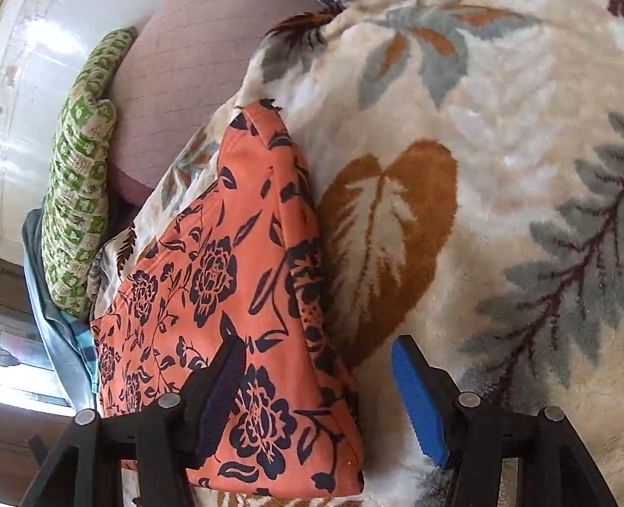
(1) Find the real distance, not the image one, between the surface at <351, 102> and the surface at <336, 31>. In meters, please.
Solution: Somewhere around 0.112m.
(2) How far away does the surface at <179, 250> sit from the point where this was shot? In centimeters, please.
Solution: That's 30.6cm.
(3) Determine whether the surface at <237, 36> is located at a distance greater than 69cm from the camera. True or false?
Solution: false
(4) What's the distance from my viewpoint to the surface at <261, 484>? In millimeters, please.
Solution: I'd say 139mm.
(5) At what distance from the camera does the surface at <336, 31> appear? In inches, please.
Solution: Approximately 9.7in.
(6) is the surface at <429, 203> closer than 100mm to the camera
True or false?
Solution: false
